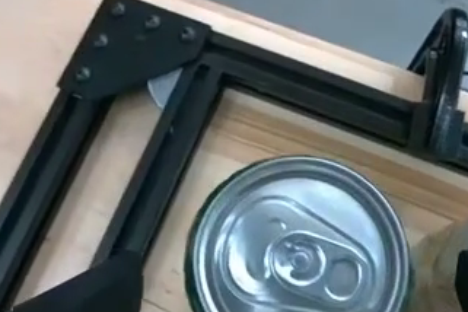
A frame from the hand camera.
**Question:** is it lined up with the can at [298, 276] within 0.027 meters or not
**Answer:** yep

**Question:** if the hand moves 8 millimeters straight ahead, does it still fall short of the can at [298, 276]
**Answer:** yep

